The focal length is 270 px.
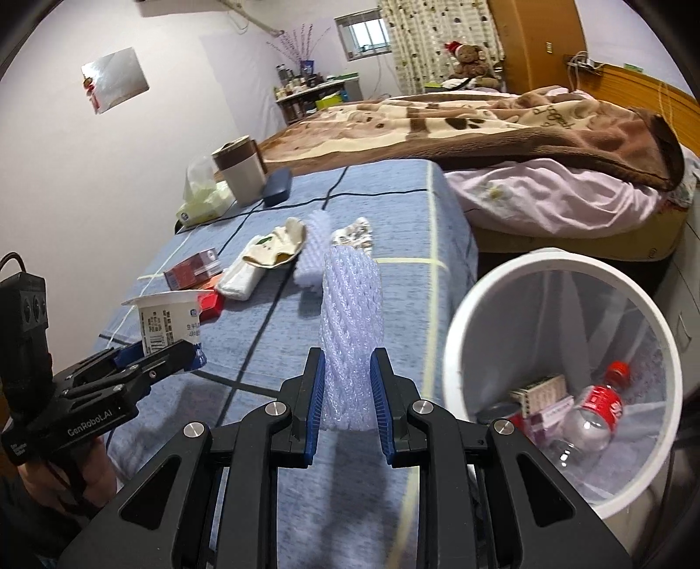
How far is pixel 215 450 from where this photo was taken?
6.1cm

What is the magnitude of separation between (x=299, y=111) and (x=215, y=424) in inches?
108.32

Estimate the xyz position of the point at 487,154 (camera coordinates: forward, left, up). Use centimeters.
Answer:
(47.8, -31.9, 29.9)

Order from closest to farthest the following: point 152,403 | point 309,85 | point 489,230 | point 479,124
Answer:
point 152,403 → point 489,230 → point 479,124 → point 309,85

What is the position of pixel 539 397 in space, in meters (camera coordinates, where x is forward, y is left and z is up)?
(0.223, -0.218, -0.119)

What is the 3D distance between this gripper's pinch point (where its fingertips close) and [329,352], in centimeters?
1.0

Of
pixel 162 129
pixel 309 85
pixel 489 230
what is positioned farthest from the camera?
pixel 309 85

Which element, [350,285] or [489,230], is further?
[489,230]

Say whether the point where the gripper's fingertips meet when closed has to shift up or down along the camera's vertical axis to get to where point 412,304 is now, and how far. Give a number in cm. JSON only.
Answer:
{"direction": "up", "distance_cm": 2.4}

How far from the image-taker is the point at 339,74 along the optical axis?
2.120 metres

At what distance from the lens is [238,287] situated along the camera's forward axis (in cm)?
29.1

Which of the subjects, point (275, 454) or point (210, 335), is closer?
point (275, 454)

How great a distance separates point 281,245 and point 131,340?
11.26 inches

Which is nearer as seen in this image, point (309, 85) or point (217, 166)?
point (217, 166)

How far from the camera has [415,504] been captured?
0.121 meters

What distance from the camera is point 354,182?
0.437m

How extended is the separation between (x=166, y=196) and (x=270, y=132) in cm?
126.0

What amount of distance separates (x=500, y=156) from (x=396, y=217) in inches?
15.10

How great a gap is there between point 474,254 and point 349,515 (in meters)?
0.504

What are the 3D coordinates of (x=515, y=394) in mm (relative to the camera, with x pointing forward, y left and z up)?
(243, -195, -118)

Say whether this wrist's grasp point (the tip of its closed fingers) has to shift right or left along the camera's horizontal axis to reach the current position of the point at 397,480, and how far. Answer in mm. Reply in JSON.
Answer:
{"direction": "right", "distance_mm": 33}

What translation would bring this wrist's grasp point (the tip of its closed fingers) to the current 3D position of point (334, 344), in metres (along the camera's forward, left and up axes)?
(0.006, 0.005, 0.009)

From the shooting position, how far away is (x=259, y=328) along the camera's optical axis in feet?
0.863

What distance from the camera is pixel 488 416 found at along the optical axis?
0.237 m

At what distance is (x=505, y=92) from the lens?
5.292 feet

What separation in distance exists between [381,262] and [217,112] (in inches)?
79.16

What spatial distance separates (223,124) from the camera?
1583 mm
